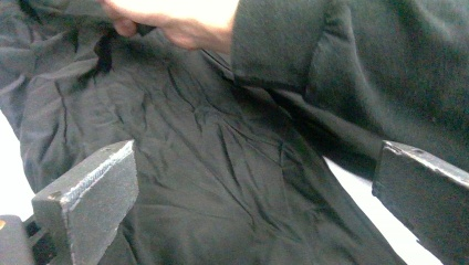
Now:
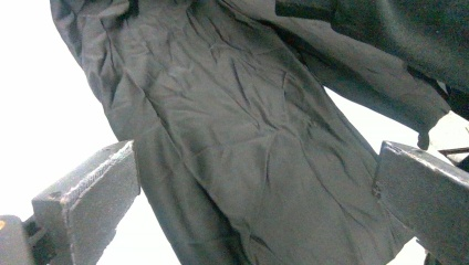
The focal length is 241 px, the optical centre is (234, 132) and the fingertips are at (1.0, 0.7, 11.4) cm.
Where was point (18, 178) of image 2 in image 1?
out of view
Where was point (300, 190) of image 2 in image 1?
out of view
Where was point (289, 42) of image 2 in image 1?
[284, 106]
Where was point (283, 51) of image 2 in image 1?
[278, 117]
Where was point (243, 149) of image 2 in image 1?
out of view
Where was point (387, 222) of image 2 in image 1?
out of view
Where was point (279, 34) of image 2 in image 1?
[272, 96]
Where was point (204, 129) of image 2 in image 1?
[182, 236]
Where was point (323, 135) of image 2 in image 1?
[333, 231]
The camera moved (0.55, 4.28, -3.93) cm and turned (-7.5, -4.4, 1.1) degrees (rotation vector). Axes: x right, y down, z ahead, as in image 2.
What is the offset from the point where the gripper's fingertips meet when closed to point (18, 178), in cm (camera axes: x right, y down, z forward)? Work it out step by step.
Match in image 1: out of view, so can't triangulate
Estimated depth ≈ 14.0 cm
Right of the camera ≈ -12.7 cm
Down from the camera ≈ 2.7 cm
Offset = (right, down, depth) − fingertips = (-12.7, 2.7, 14.0) − (1.0, 0.7, 11.4) = (-13.7, 2.0, 2.6) cm
Between the fingers? no
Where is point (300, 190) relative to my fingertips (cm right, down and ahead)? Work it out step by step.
Match in image 1: out of view, so can't triangulate
Estimated depth ≈ 17.8 cm
Right of the camera = (x − centre x) × depth ÷ focal length = (300 − 234) × 17.8 ÷ 241 = 4.9 cm
Down from the camera = (y − centre y) × depth ÷ focal length = (190 − 132) × 17.8 ÷ 241 = 4.3 cm
Offset = (right, down, depth) − fingertips = (4.9, 4.3, 17.8) − (1.0, 0.7, 11.4) = (3.9, 3.6, 6.4) cm
Between the fingers? no
